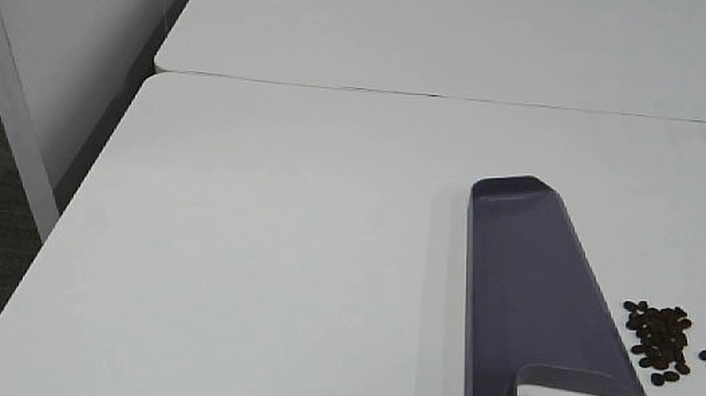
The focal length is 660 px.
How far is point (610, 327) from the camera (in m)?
0.506
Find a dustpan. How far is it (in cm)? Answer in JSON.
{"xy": [524, 290], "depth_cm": 52.7}
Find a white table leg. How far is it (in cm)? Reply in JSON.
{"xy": [15, 103], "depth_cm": 54.7}
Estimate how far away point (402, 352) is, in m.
0.485
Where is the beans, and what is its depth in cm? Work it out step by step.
Pixel: (661, 340)
Opposite edges: (634, 343), (687, 343)
Span in pixels = 687 - 634 = 53 px
True span: about 3.7 cm
Distance from the camera = focal length * true span / span in pixels = 660 * 3.7 / 53 = 46.1 cm
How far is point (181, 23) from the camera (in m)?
0.792
